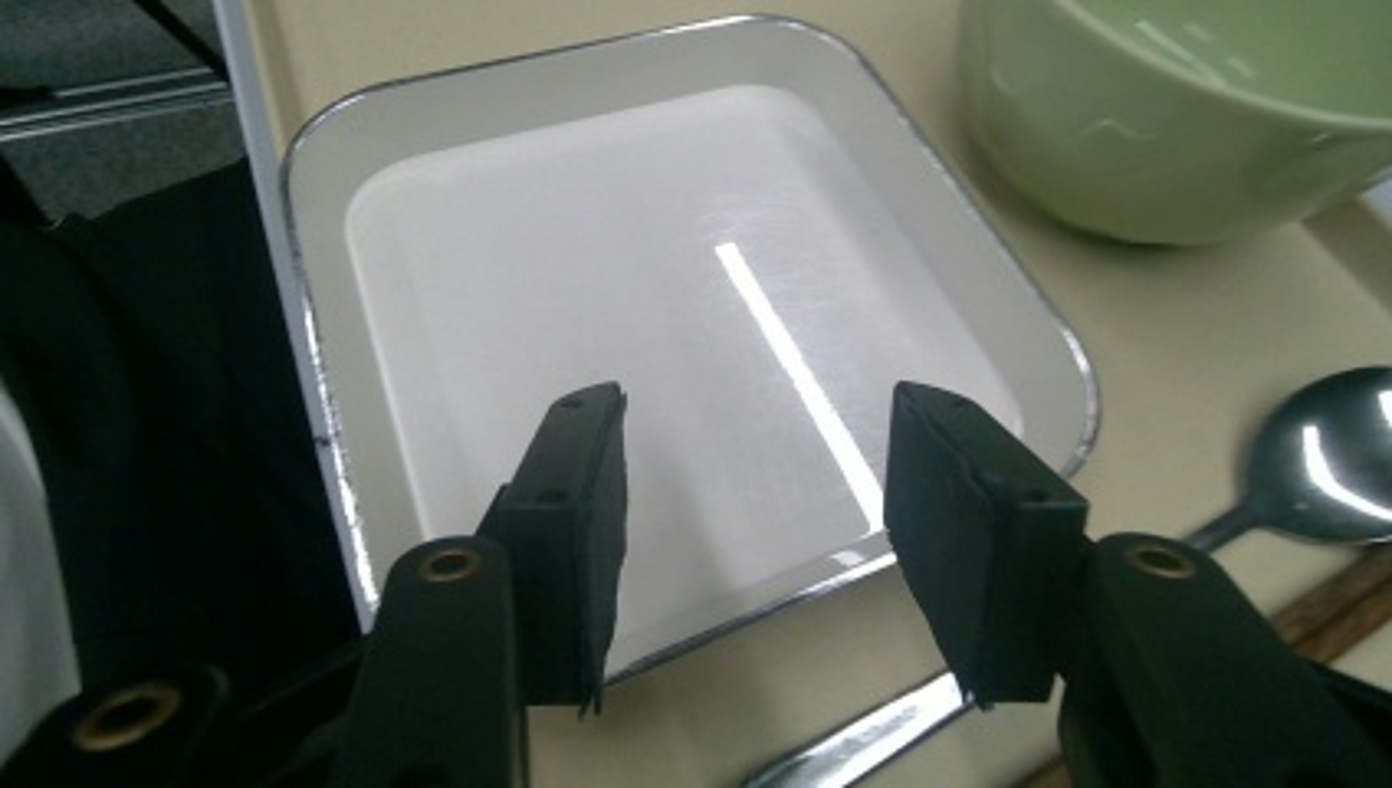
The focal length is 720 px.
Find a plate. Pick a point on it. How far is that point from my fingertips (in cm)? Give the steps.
Where the fingertips would meet: pixel (751, 435), depth ~ 11.2 cm
Plate: pixel (658, 211), depth ~ 19.0 cm
Ahead = object depth - fingertip depth = 19.0 - 11.2 = 7.8 cm
Right of the fingertips ~ -1.9 cm
Down from the fingertips ~ -5.5 cm
Distance = sqrt(ahead**2 + right**2 + down**2) = sqrt(7.8**2 + (-1.9)**2 + (-5.5)**2) = 9.7 cm
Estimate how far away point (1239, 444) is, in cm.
16.9
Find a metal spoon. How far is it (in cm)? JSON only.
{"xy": [1318, 484], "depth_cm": 15.6}
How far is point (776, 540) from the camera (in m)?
0.151
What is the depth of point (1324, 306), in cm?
18.9
